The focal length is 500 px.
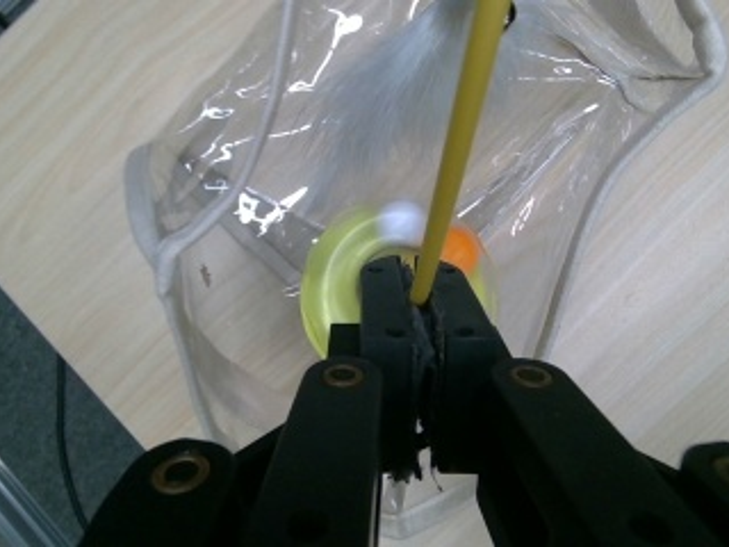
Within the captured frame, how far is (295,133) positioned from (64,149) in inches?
6.24

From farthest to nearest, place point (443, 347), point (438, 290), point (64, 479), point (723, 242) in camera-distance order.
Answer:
1. point (64, 479)
2. point (723, 242)
3. point (438, 290)
4. point (443, 347)

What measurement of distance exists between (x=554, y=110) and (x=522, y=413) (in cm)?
30.3

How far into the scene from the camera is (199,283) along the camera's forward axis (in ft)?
1.089

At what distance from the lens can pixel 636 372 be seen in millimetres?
322

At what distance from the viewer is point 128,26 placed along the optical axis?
33.4 centimetres

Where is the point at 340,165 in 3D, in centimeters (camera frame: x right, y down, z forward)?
(-1.6, -7.2, 32.8)

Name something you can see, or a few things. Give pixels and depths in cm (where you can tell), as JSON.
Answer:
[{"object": "thin yellow rod", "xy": [461, 135]}, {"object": "blurred grey tuft", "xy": [381, 99], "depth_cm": 32.8}]

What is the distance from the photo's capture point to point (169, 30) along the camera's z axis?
1.091ft

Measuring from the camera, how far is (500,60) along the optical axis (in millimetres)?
324

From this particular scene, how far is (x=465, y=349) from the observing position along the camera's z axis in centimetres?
8.4

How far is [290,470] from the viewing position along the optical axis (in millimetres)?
56

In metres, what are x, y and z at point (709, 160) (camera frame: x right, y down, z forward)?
(0.225, -0.073, 0.319)

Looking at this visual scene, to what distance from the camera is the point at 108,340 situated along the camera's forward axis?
0.334 m

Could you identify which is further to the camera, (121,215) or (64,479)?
(64,479)

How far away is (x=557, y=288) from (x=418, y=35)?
0.190 meters

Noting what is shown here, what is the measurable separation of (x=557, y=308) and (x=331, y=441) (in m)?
0.293
